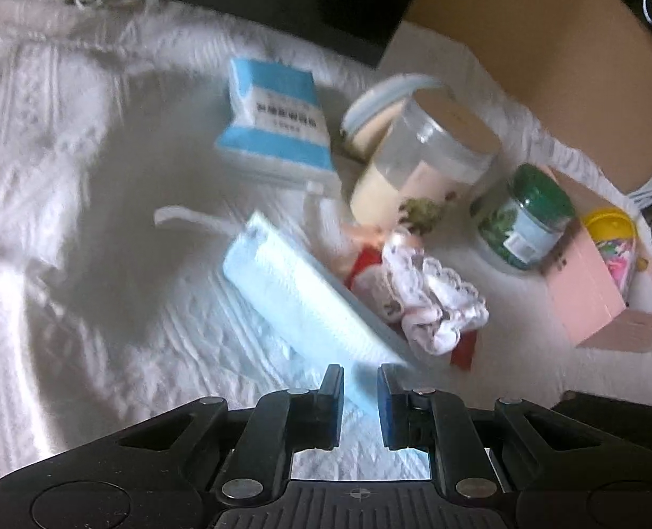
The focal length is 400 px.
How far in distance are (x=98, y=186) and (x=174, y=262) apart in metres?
0.060

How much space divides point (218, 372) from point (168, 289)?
52 millimetres

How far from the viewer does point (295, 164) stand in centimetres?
27.1

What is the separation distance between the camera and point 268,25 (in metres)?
0.263

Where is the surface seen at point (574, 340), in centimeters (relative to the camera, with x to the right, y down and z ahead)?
(22.6, 6.9, 30.7)

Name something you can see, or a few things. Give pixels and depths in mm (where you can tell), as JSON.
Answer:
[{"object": "white quilted cloth", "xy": [39, 225], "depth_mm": 161}, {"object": "pale blue pleated face mask", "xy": [303, 299]}, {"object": "blue-and-white soft tissue packet", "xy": [279, 124], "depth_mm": 263}, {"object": "pink rectangular box", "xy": [601, 299], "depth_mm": 288}, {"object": "tan lid", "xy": [461, 123], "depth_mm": 238}, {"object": "green-lidded glass jar", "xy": [527, 214]}]

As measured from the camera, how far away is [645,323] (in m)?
0.298

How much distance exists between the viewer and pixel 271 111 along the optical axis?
0.261 metres

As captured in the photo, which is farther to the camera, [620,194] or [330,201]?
[620,194]

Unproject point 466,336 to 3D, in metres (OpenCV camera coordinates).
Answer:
(0.095, 0.049, 0.256)

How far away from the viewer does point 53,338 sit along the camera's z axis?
0.143 metres

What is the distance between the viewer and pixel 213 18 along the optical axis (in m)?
0.307

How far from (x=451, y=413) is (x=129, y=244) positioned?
0.181 meters

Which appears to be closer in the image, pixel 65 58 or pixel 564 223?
pixel 65 58

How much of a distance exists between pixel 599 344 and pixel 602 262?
0.085 metres

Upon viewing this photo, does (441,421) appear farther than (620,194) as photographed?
No

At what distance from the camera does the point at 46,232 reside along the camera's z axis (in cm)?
16.0

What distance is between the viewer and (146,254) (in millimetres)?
200
